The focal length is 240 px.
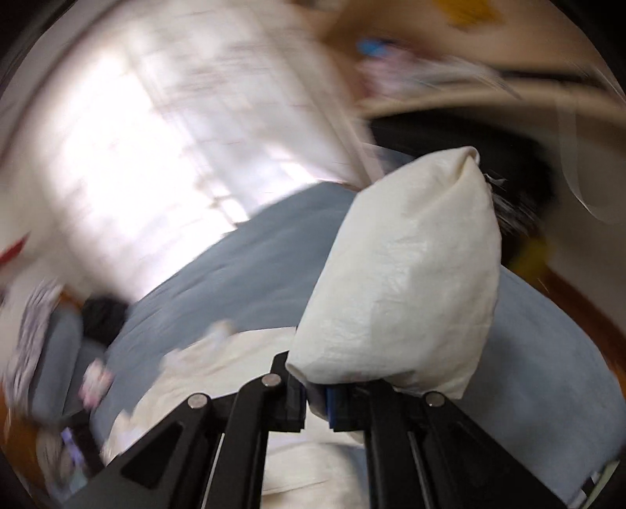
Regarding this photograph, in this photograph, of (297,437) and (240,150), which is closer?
(297,437)

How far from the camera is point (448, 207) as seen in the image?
2.99 inches

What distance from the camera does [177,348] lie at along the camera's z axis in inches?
23.75

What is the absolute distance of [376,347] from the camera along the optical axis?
73mm

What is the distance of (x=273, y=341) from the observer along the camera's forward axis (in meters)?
0.43

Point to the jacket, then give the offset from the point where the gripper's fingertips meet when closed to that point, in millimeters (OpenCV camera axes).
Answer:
(219,368), offset (-197, 165, 306)

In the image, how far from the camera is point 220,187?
117.6 centimetres

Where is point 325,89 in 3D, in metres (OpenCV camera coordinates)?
(0.051, -0.922, 0.962)

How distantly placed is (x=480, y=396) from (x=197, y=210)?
141.6 centimetres

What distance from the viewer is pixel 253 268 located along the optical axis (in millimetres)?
744

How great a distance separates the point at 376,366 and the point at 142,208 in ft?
4.92

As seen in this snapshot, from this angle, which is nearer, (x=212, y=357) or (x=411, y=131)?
(x=212, y=357)

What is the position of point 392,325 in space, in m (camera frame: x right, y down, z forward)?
(0.025, 0.018, 0.074)

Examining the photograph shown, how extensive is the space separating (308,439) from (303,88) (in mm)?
1302

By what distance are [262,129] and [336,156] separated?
0.41m

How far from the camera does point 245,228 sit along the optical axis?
1.10 meters

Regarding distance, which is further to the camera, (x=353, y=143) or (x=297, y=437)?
(x=353, y=143)

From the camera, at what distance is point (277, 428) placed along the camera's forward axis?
6.7 cm
